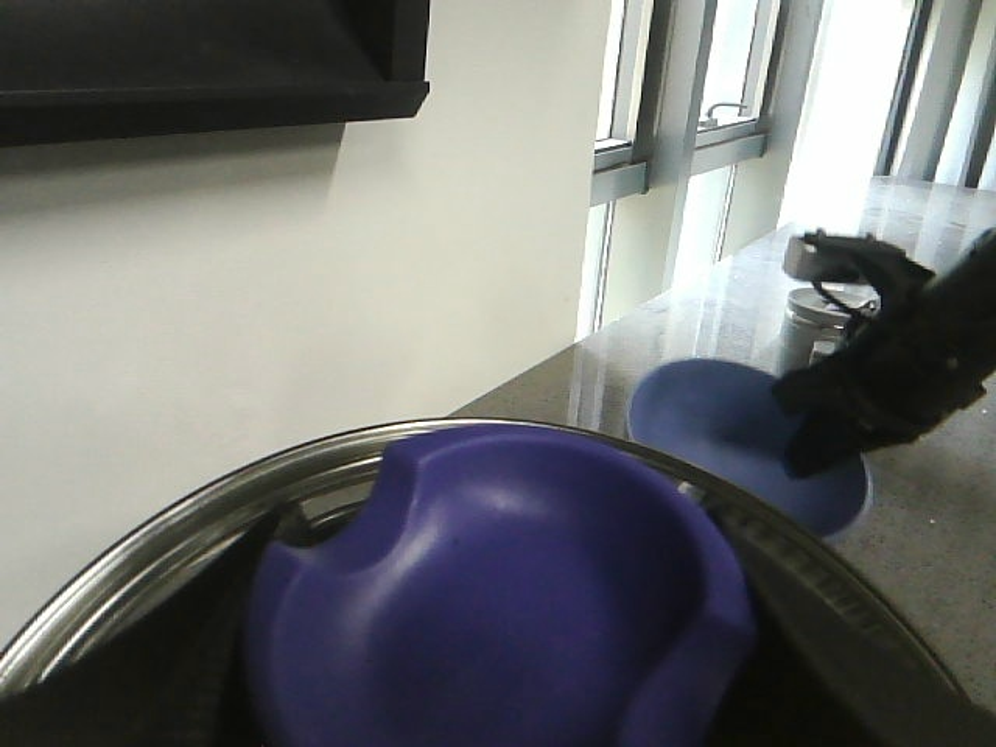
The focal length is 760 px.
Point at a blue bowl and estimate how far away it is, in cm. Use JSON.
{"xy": [523, 590], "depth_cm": 9.5}
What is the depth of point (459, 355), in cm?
73.2
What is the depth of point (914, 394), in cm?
42.9
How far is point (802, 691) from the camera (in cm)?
8.6
